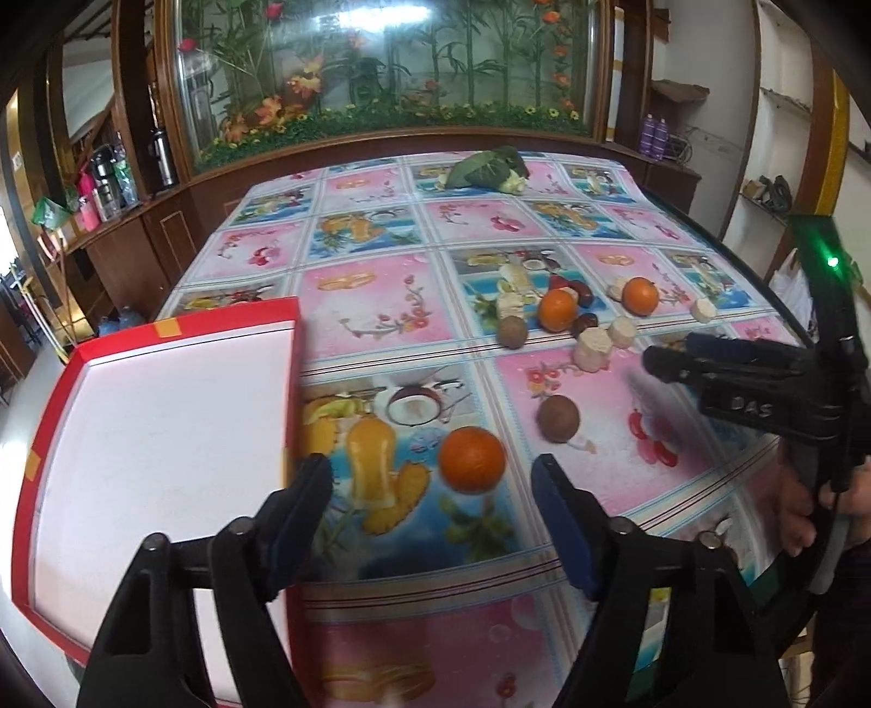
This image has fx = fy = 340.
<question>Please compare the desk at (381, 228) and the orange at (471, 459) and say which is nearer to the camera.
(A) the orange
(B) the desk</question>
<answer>(A) the orange</answer>
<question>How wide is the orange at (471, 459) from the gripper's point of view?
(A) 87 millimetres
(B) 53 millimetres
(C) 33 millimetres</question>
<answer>(C) 33 millimetres</answer>
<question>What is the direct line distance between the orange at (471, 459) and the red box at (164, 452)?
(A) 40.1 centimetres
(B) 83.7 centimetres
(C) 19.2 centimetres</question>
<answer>(C) 19.2 centimetres</answer>
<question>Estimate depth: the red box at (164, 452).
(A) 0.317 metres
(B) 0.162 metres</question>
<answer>(B) 0.162 metres</answer>
